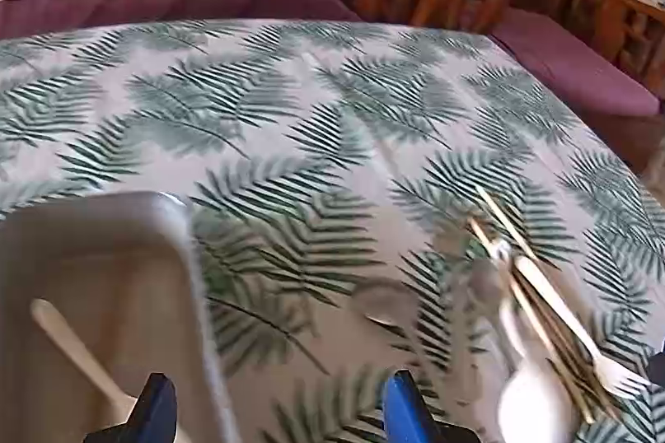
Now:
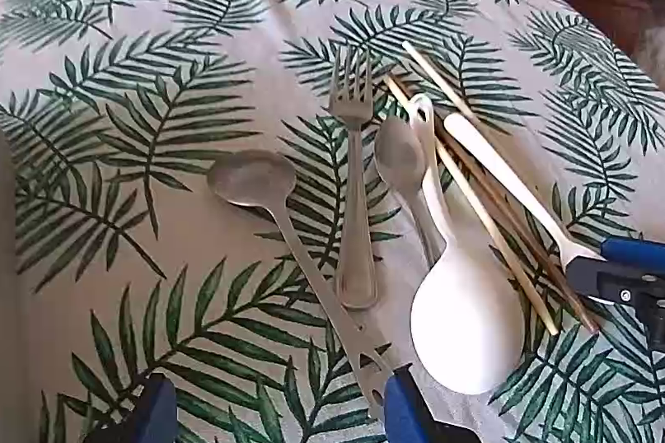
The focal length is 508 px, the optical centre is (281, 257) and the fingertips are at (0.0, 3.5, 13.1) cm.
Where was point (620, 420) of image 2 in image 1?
out of view
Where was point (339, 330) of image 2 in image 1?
[453, 418]
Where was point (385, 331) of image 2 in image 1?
[481, 418]
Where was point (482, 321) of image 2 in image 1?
[548, 411]
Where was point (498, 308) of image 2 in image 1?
[557, 403]
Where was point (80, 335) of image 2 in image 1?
[265, 415]
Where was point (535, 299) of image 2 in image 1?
[578, 397]
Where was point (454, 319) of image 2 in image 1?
[529, 411]
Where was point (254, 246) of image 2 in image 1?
[389, 354]
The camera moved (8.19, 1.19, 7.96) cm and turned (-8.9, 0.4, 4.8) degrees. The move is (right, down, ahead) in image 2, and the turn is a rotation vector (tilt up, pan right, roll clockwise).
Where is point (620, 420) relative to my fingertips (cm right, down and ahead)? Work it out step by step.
Match in image 1: out of view, so can't triangulate
Depth by eye ≈ 19.5 cm
Right of the camera ≈ 16.2 cm
Down from the camera ≈ 7.8 cm
Offset = (right, down, depth) - fingertips = (16.2, 7.8, 19.5) - (0.0, 3.5, 13.1) = (16.2, 4.3, 6.4) cm
If I closed now, would that point be between the fingertips? no
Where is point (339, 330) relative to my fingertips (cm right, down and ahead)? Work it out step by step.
Match in image 1: (453, 418)
Lens distortion: too large to triangulate
Depth by eye ≈ 21.5 cm
Right of the camera = (x - centre x) × depth / focal length = (339 - 281) × 21.5 / 508 = 2.5 cm
Down from the camera = (y - centre y) × depth / focal length = (330 - 257) × 21.5 / 508 = 3.1 cm
Offset = (right, down, depth) - fingertips = (2.5, 3.1, 21.5) - (0.0, 3.5, 13.1) = (2.5, -0.4, 8.4) cm
If I closed now, would that point be between the fingertips? no
